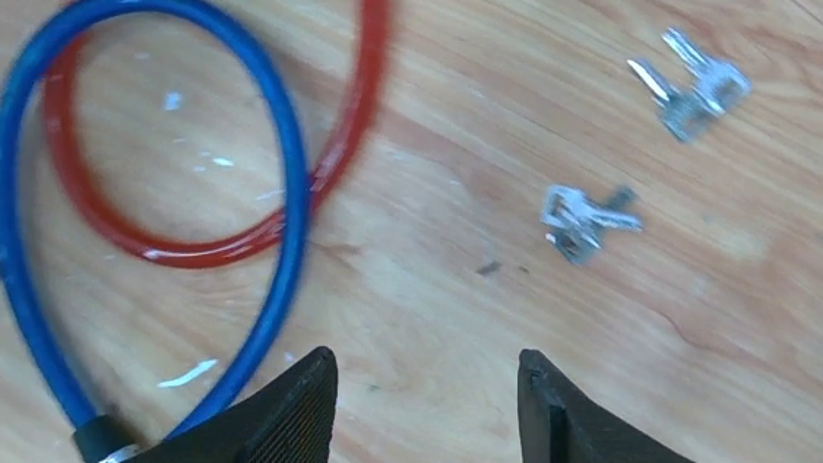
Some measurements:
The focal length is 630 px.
Prompt: How far must you still advance to be level with the tiny silvery key at (x=585, y=215)?
Options: 3.0 centimeters | 5.9 centimeters | 11.6 centimeters
Response: 11.6 centimeters

Prompt: Determine whether the gripper is lined up with the tiny silvery key at (x=585, y=215) to a tolerance of 3.5 centimeters.
Options: Yes | No
Response: No

